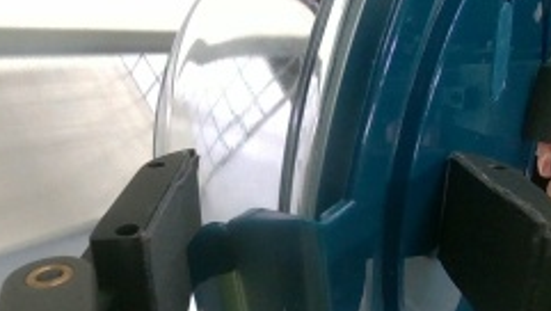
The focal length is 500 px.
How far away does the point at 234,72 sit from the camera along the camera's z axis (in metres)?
0.11

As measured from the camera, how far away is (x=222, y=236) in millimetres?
91

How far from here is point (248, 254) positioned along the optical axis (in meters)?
0.09

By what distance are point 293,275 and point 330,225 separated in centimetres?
1.1

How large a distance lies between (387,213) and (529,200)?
2.6cm

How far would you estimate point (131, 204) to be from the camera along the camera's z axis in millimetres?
86

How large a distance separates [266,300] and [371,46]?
1.89 inches

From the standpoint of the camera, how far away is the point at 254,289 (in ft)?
0.29

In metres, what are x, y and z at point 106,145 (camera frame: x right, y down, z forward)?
(-0.130, -0.007, 0.390)

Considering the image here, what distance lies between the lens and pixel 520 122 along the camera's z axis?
0.16 m

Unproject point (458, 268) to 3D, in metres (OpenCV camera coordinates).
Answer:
(0.039, 0.024, 0.103)

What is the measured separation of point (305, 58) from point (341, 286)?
0.04 metres

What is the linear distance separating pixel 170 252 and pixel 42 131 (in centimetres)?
31.6

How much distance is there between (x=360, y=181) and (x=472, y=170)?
0.03 meters

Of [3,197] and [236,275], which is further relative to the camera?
[3,197]

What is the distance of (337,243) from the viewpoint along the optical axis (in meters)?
0.08

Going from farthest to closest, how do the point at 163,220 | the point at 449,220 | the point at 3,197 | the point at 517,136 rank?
the point at 3,197 > the point at 517,136 > the point at 449,220 > the point at 163,220

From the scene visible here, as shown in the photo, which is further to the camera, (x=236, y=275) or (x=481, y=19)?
(x=481, y=19)

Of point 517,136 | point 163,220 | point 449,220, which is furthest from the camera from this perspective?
point 517,136

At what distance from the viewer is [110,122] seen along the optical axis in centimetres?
40.5

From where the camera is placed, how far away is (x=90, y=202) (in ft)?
1.16

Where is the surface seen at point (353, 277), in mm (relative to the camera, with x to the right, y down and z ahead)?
(14, 23, 90)
